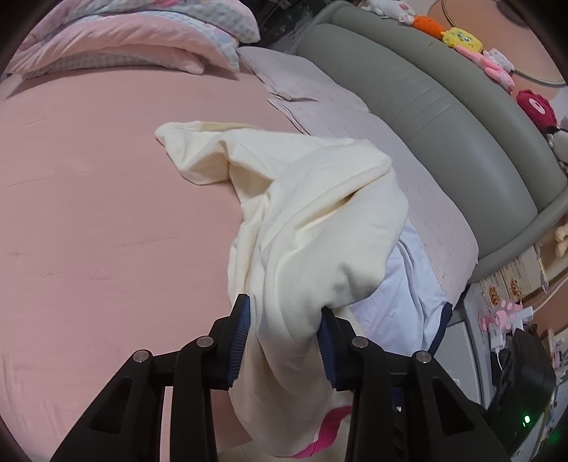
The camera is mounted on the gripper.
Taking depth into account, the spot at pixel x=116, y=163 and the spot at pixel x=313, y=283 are 304 millimetres apart.
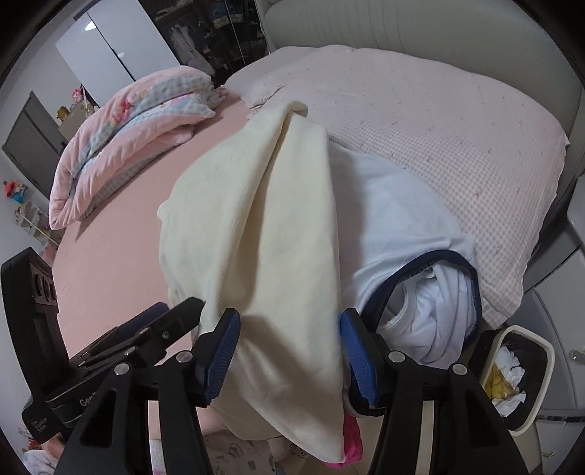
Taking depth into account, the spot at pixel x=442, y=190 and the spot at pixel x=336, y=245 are 147 millimetres apart.
